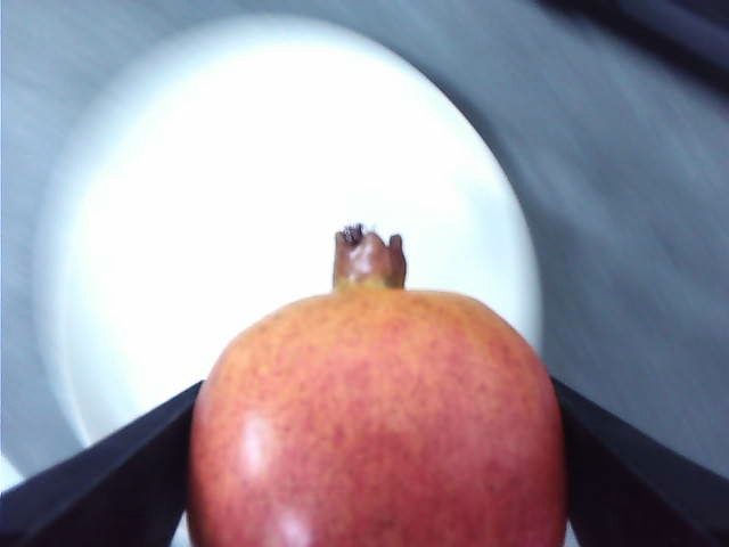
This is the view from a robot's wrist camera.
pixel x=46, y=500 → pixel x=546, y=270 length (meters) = 0.177
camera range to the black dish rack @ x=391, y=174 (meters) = No black dish rack visible.
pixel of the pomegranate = x=376, y=416
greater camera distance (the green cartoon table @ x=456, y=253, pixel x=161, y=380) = No green cartoon table visible.
